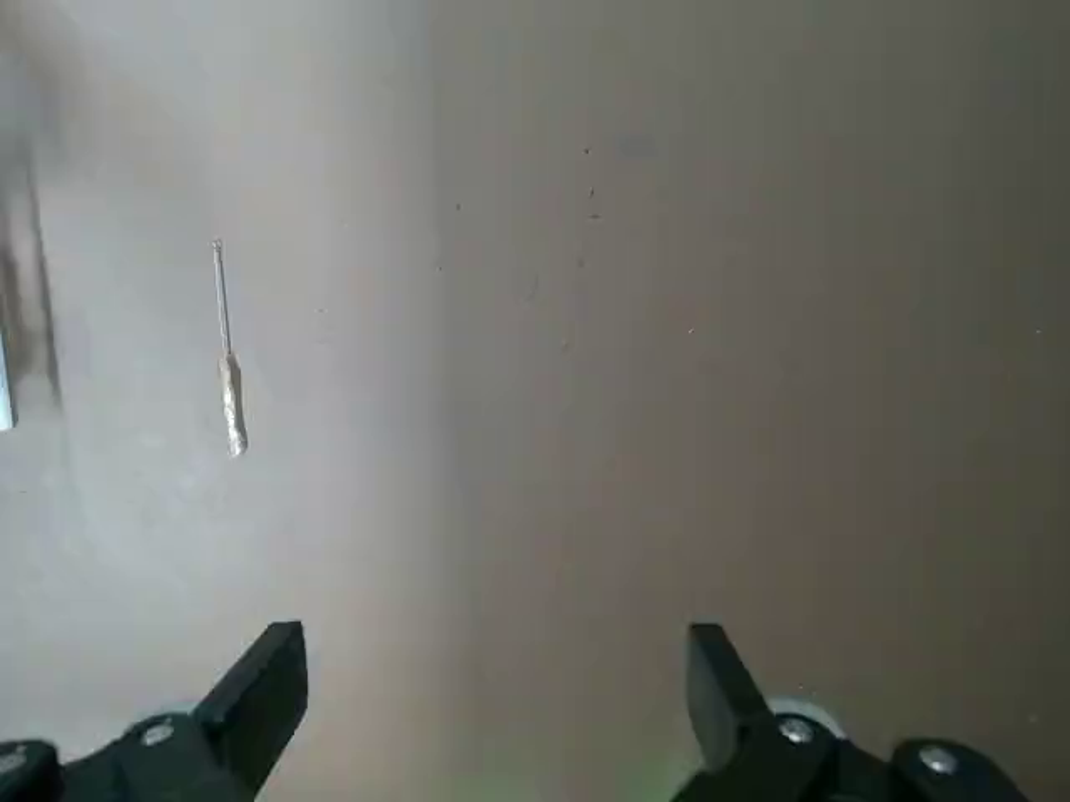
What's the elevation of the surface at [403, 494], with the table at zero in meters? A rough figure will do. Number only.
0.00

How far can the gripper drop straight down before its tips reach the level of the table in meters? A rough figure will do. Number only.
0.44

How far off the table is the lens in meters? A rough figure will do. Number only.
0.59

